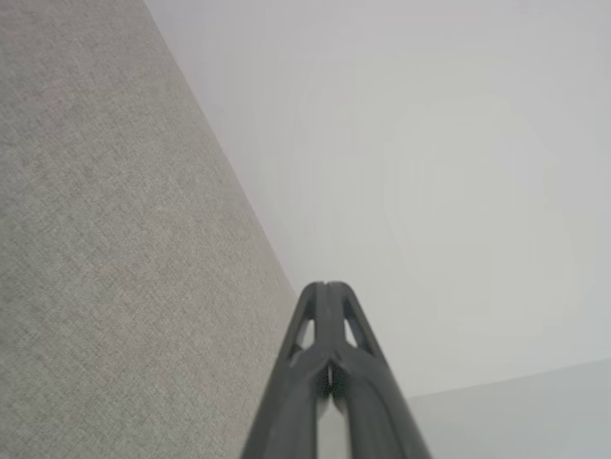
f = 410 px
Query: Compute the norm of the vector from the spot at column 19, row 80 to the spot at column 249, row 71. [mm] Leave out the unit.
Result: 381
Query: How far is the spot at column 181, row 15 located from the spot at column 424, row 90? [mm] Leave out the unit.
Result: 323
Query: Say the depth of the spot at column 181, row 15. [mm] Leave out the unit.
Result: 514
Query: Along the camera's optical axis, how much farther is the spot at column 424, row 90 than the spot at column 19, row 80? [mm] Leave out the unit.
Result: 322
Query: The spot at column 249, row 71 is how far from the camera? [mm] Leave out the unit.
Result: 541
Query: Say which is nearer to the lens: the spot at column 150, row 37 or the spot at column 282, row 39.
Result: spot at column 150, row 37
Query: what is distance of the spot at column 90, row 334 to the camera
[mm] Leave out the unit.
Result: 187
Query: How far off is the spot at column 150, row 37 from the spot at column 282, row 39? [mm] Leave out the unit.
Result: 227
